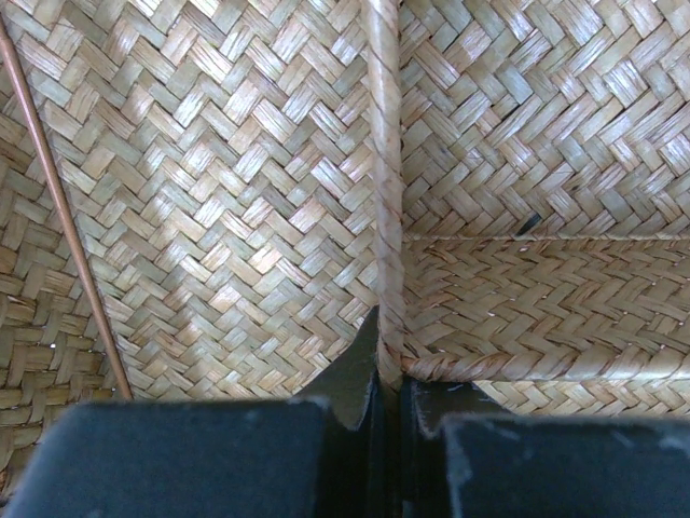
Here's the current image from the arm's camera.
Operator: Give the depth of pixel (362, 147) relative to the camera. In millimetres, please.
Robot: I'd estimate 140mm.
Operator: Is pixel (359, 198) less than 90mm out from the lens? Return a boolean.
Robot: false
Operator: Tell me how far it is between pixel (359, 198) and pixel (451, 233). In millimetres, please.
Robot: roughly 31mm
Operator: Report the point-to-point distance between pixel (362, 147) and pixel (256, 285). In millimetres, please.
Robot: Roughly 60mm.
Operator: What's the camera's distance to pixel (466, 81)? In millimetres, please.
Robot: That's 128mm.
Operator: Which is more close to camera, pixel (256, 285) or pixel (689, 105)?
Robot: Pixel (689, 105) is in front.
